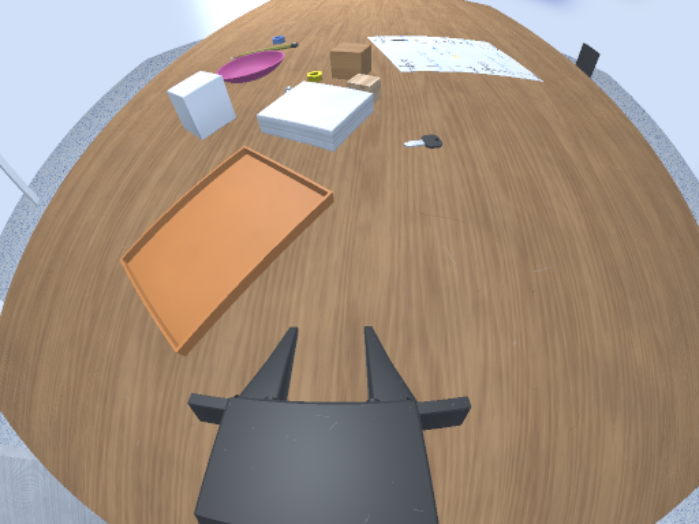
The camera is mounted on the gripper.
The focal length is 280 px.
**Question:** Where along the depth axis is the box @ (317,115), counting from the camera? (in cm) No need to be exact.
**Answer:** Around 25 cm.

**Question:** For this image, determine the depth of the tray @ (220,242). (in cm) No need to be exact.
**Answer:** It's about 21 cm away.

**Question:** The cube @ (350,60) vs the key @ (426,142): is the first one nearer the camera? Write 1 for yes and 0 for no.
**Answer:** 0

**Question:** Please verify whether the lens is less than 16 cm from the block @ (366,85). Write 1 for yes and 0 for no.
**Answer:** 0

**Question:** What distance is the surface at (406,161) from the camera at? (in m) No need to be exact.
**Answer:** 0.24 m from the camera.

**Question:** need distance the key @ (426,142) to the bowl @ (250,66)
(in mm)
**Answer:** Roughly 358 mm in a straight line.

